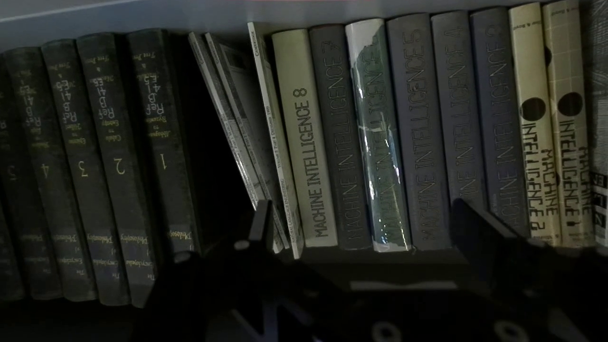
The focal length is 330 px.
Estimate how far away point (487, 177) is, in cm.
35.1
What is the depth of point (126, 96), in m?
0.318
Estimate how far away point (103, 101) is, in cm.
31.9
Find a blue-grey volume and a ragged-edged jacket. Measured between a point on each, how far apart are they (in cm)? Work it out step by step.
Blue-grey volume: at (499, 119), depth ≈ 33.6 cm
Ragged-edged jacket: at (377, 138), depth ≈ 35.4 cm
Difference in the image plane ≈ 12.2 cm
Depth difference = 35.4 - 33.6 = 1.8 cm
Straight-line distance = √(difference in the image plane² + depth difference²) = √(12.2² + 1.8²) = 12.3 cm
